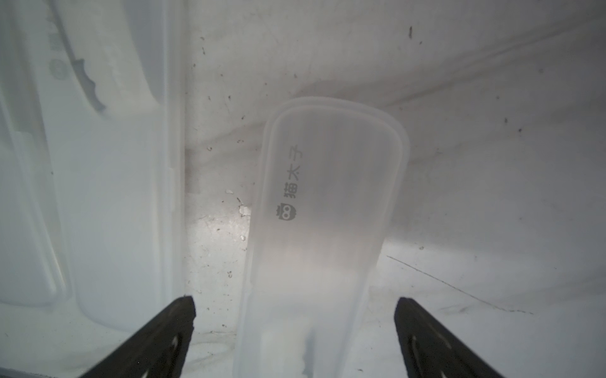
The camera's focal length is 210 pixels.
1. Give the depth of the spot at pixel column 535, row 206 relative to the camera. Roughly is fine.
approximately 12 cm
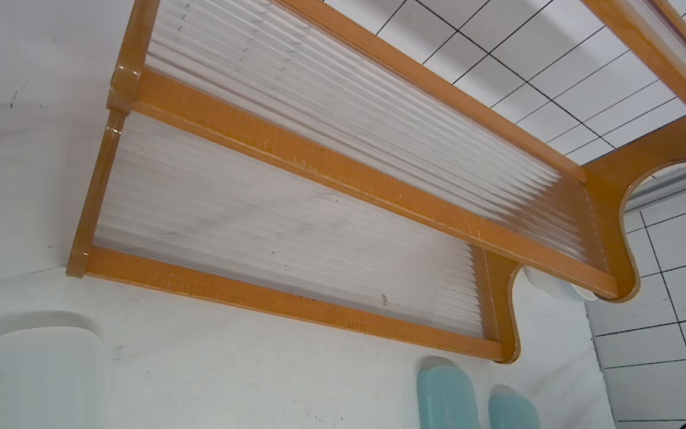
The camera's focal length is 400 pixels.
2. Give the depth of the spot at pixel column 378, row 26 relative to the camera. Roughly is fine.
approximately 50 cm
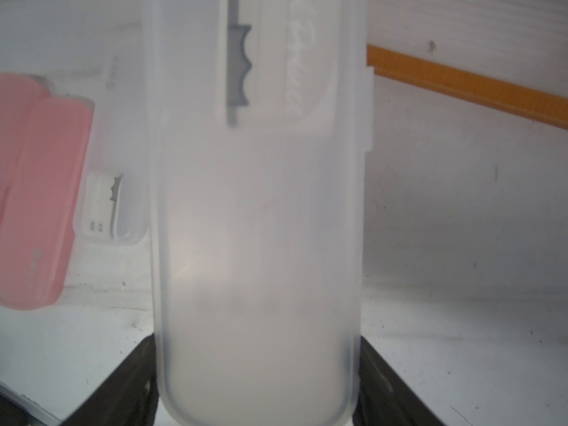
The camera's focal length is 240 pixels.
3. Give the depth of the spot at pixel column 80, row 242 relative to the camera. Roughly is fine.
approximately 23 cm
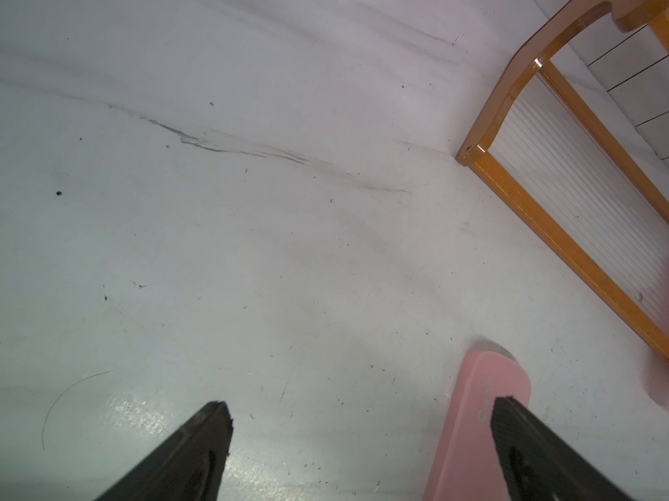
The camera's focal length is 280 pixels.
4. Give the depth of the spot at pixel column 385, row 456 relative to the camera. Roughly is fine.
approximately 23 cm
